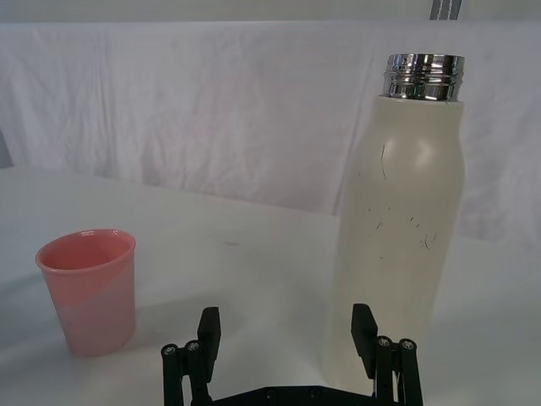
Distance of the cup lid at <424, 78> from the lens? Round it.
17 centimetres or so.

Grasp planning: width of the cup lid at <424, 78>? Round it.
The cup lid at <424, 78>: about 2 centimetres.

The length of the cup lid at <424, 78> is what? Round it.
around 4 centimetres

